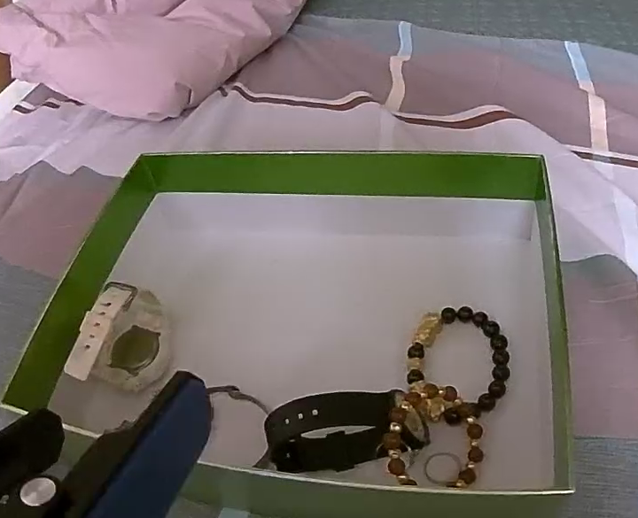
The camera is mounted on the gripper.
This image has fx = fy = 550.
From the viewpoint of this photo, pixel (289, 228) is 0.39 m away.
Pixel (28, 94) lies at roughly 0.68 m from the camera.
Pixel (549, 54) sits 0.52 m from the camera.
Comparing how far pixel (609, 516) and pixel (543, 359) are from the camera, the nearer is pixel (609, 516).
The vector from pixel (28, 94) to pixel (509, 516) has a length of 0.77 m.
